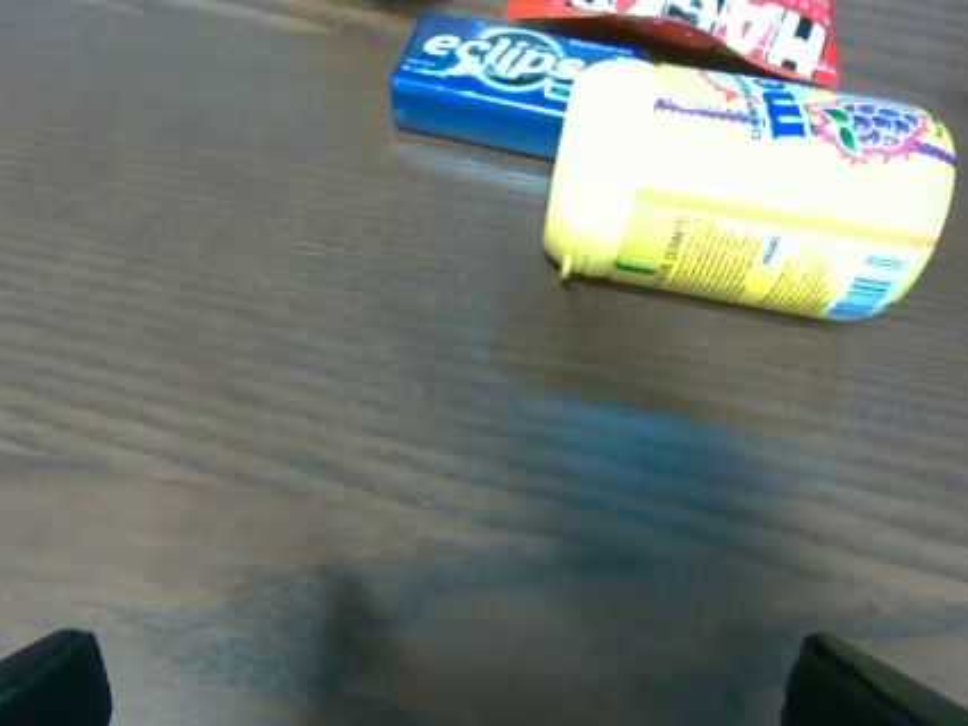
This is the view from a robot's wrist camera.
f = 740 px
If someone who confuses left with right were asked to point at the object on the left here, which would they point at, the blue Oreo pack or the yellow bottle located at (750,192)?
The yellow bottle.
If the red packet located at (777,33) and the blue Oreo pack traded places in a tray, with the red packet located at (777,33) moving to where the blue Oreo pack is, which way in the image would the red packet located at (777,33) move, left or right?
Left.
If this image were split down the middle into two tiles, which tile would lack the red packet located at (777,33), right or left?
Left.
Suppose the yellow bottle located at (750,192) gets flicked horizontally so it crosses the whole picture before leaving. Does it go left or right?
Left.
